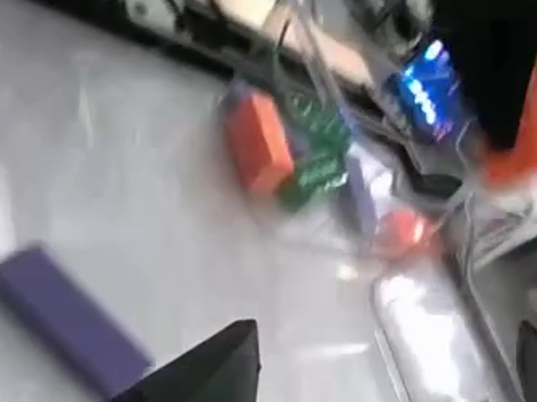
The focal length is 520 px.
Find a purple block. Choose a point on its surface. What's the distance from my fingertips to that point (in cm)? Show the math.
Where the fingertips would meet: pixel (384, 348), depth ≈ 10.9 cm
Purple block: pixel (63, 325), depth ≈ 22.0 cm
Ahead = object depth − fingertip depth = 22.0 − 10.9 = 11.1 cm
Right of the fingertips ≈ -12.5 cm
Down from the fingertips ≈ 1.0 cm
Distance = √(ahead² + right² + down²) = √(11.1² + (-12.5)² + 1.0²) = 16.7 cm
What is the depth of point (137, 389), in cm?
7.4
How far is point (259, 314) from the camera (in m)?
0.323
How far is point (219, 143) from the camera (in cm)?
38.8
